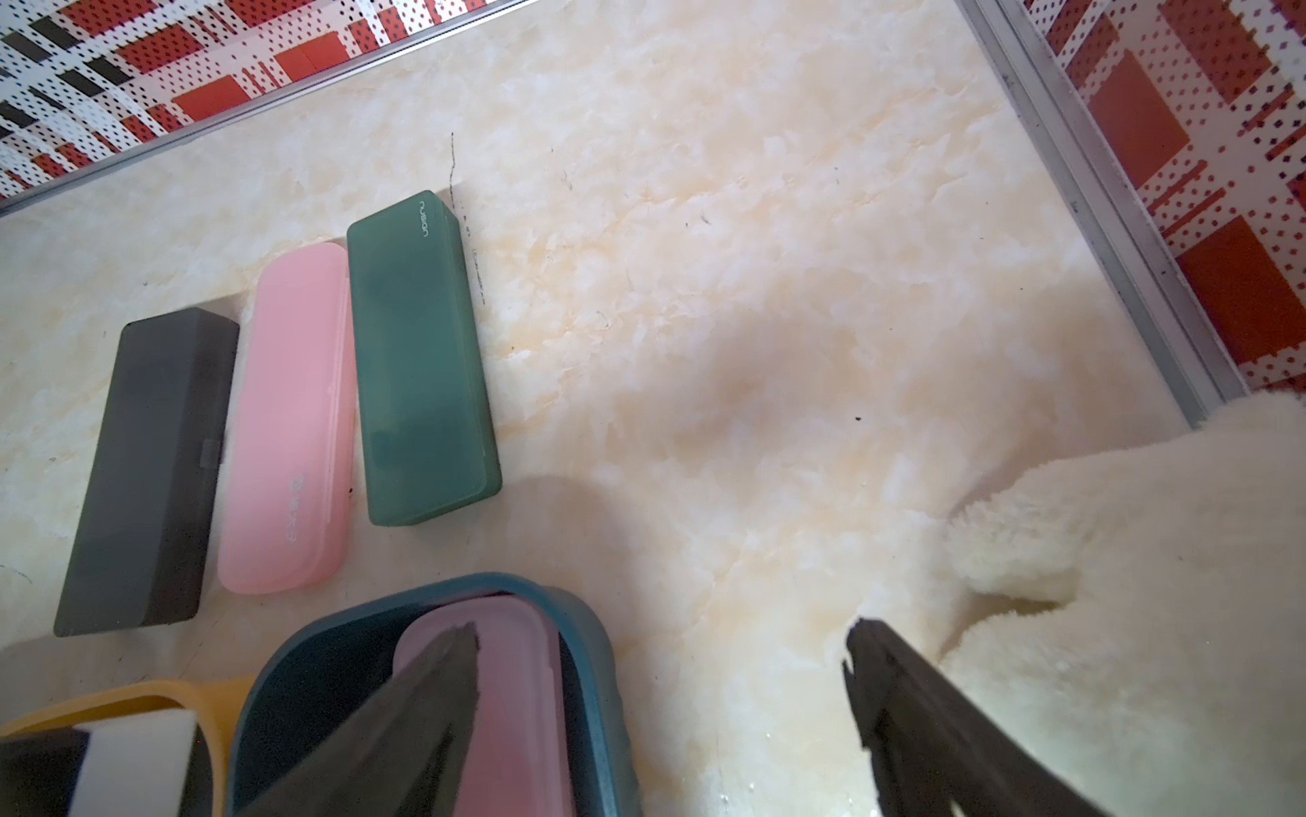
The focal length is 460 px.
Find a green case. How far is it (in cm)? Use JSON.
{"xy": [421, 360], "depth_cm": 28.6}
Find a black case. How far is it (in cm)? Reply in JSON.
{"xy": [152, 468], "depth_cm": 30.4}
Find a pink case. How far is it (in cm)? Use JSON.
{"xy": [289, 418], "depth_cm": 30.5}
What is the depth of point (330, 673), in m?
0.230
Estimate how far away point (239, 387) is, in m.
0.342
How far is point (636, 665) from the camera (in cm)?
23.7
